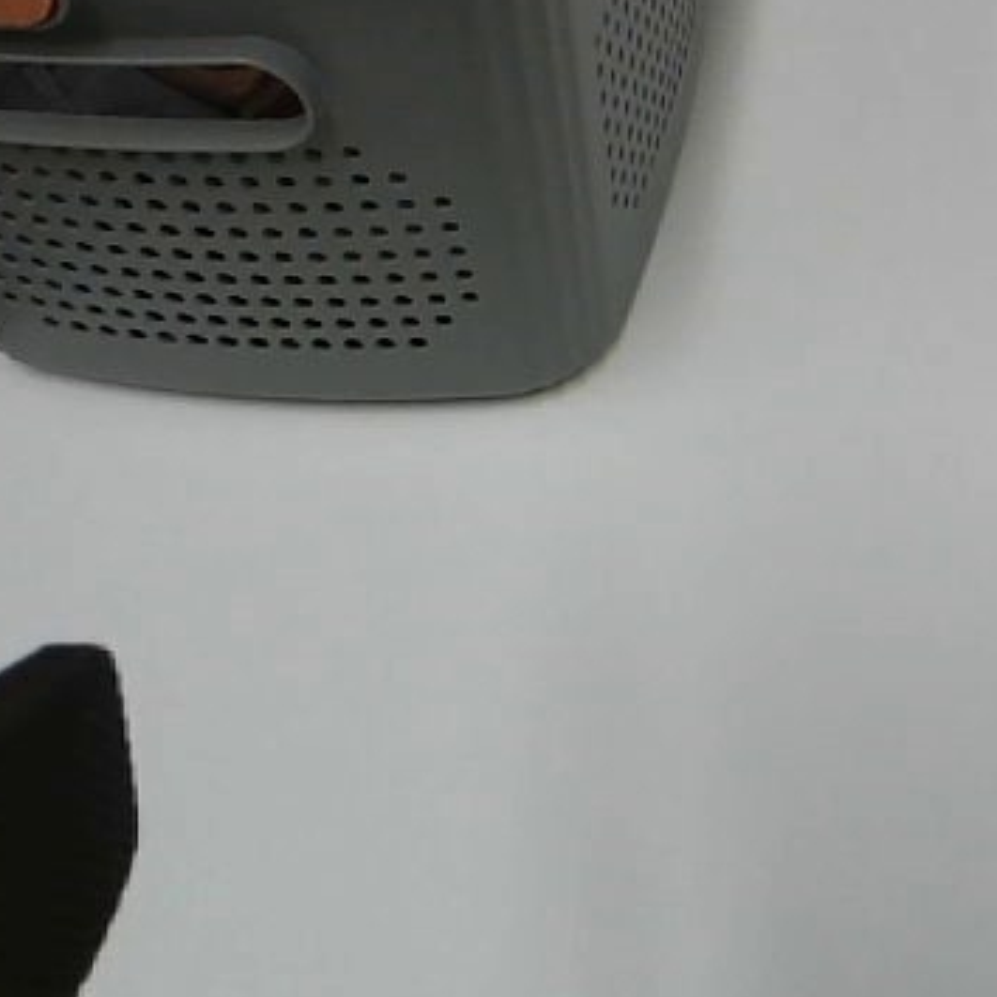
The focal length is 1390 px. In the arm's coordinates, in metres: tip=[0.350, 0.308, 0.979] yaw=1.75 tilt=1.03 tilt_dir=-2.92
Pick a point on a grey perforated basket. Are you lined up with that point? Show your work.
Grey perforated basket: pixel (345, 181)
Spot straight below the gripper: below the image
Error right in the image ≈ -0.097 m
Error up in the image ≈ 0.225 m
Image right, in the arm's axes = (cos(yaw), sin(yaw)) = (cos(1.75), sin(1.75)) = (-0.178, 0.984)
Image up, in the arm's axes = (-sin(yaw), cos(yaw)) = (-0.984, -0.178)
Move = error right · image right + error up · image up = -0.097 · (-0.178, 0.984) + 0.225 · (-0.984, -0.178) = (-0.204, -0.135) m
Goal = tip + move = (0.350, 0.308) + (-0.204, -0.135) = (0.146, 0.173) m
Distance to move = √((-0.204)² + (-0.135)²) = 0.245 m
Lined up (within 0.02 m)? 0.245 ≥ 0.02, so no
